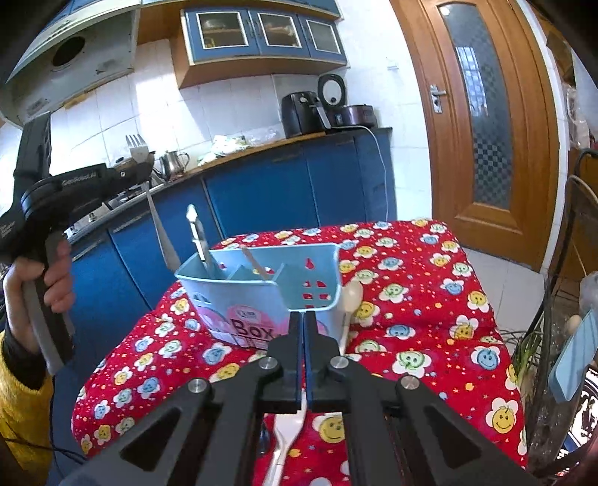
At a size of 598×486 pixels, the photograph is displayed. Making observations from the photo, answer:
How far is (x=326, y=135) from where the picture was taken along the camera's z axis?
0.964 metres

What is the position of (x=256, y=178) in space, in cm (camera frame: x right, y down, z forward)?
(-16.9, -31.7, 84.2)

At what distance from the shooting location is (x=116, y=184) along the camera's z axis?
0.159 metres

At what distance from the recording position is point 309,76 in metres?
1.317

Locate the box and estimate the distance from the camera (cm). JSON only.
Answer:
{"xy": [262, 299], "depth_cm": 21.4}

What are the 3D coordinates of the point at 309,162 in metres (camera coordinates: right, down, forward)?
(0.045, -0.442, 0.979)

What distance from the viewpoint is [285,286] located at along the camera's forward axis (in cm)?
25.6

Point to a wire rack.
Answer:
[561, 337]

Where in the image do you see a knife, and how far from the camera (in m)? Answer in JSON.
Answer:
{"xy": [198, 239], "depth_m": 0.286}

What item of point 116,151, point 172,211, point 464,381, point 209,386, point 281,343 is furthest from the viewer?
point 116,151

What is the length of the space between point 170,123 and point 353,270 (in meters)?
1.233

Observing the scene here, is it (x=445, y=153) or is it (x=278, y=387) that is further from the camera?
(x=445, y=153)

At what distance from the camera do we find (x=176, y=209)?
0.687 m

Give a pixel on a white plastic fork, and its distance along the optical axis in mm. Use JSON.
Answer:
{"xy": [284, 441], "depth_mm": 152}

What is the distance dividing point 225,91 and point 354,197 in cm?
101.4

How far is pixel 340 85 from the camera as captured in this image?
126.5cm

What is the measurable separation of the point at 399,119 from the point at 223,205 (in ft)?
4.031

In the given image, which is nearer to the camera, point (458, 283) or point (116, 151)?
point (458, 283)

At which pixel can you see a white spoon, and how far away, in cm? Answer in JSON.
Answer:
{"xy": [350, 303], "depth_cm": 28.5}

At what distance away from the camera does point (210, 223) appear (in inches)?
30.85

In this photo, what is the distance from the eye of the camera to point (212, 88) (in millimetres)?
994

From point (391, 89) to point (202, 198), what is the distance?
4.355ft

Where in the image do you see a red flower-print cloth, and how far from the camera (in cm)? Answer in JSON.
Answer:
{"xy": [430, 299], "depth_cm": 26.0}
